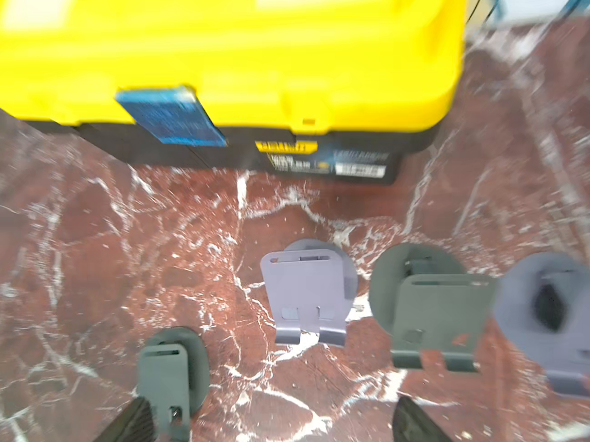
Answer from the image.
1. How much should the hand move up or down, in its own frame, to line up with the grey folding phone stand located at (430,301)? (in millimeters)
The TCP, moving up or down in the gripper's own frame to center on the grey folding phone stand located at (430,301), needs to go 40 mm down.
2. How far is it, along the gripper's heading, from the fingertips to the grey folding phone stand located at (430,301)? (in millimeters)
Ignoring sideways offset, the grey folding phone stand located at (430,301) is ahead of the fingertips along the tool axis by 105 mm.
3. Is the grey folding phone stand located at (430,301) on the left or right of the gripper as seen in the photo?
To line up with the grey folding phone stand located at (430,301), the gripper must shift right.
